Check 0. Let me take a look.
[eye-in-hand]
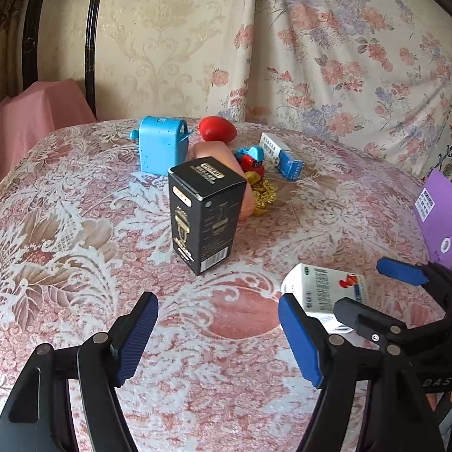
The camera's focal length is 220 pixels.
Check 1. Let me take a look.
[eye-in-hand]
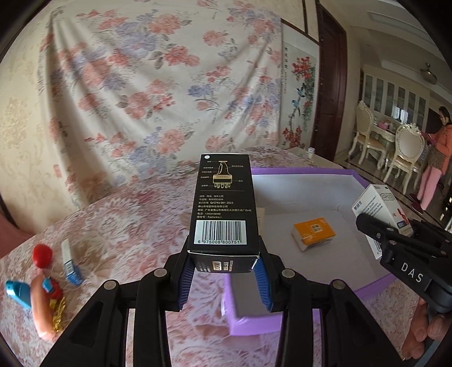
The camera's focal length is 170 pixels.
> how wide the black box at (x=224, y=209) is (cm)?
3.7 cm
